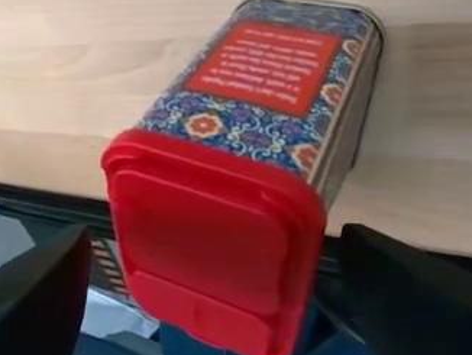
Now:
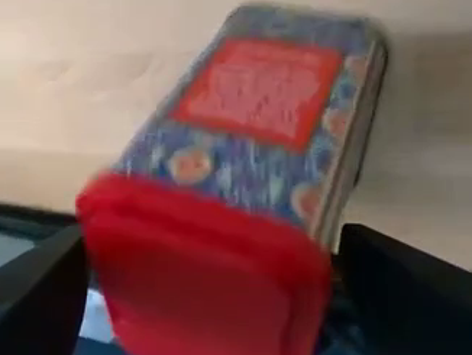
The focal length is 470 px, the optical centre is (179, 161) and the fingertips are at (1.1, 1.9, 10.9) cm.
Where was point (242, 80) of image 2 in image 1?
[250, 58]
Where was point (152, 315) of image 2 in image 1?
[165, 261]
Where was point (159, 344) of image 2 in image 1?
[174, 295]
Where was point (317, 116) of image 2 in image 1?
[317, 88]
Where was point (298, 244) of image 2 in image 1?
[297, 189]
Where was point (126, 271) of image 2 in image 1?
[144, 218]
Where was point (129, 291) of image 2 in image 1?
[145, 239]
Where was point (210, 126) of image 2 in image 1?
[221, 95]
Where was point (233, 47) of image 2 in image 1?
[242, 30]
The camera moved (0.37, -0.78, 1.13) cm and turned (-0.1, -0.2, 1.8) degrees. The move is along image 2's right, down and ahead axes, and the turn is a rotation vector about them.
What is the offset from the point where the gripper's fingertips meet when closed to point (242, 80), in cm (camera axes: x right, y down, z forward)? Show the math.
Same point in image 1: (250, 58)
Lens distortion: small
Corrected for the turn = (250, 58) rotated by (0.1, 0.2, -1.8) degrees = (248, 55)
Shift in y = 55 - 80 = -25 px
Pixels from centre = 55 - 161 = -106 px
Depth = (focal length * move down - pixels from centre * move ahead) / shift = (470 * (-0.78) - (-106) * 1.13) / (-25) = (-366.6 - (-119.78)) / (-25) = -246.82 / (-25) = 9.9 cm
Right of the camera = (x - centre x) * depth / focal length = (242 - 179) * 9.9 / 470 = 1.3 cm
Down from the camera = (y - centre y) * depth / focal length = (80 - 161) * 9.9 / 470 = -1.7 cm
From the fingertips = (right, down, depth) - fingertips = (1.3, -1.7, 9.9) - (1.1, 1.9, 10.9) = (0.2, -3.6, -1.0) cm
Between the fingers? no
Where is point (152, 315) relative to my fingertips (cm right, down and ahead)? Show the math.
Same point in image 1: (165, 261)
Lens distortion: small
Corrected for the turn = (165, 261) rotated by (0.1, 0.2, -1.8) degrees = (170, 260)
Shift in y = 260 - 315 = -55 px
Pixels from centre = 260 - 161 = 99 px
Depth = (focal length * move down - pixels from centre * move ahead) / shift = (470 * (-0.78) - 99 * 1.13) / (-55) = (-366.6 - 111.87) / (-55) = -478.47 / (-55) = 8.7 cm
Right of the camera = (x - centre x) * depth / focal length = (152 - 179) * 8.7 / 470 = -0.5 cm
Down from the camera = (y - centre y) * depth / focal length = (315 - 161) * 8.7 / 470 = 2.9 cm
From the fingertips = (right, down, depth) - fingertips = (-0.5, 2.9, 8.7) - (1.1, 1.9, 10.9) = (-1.6, 1.0, -2.2) cm
Between the fingers? yes
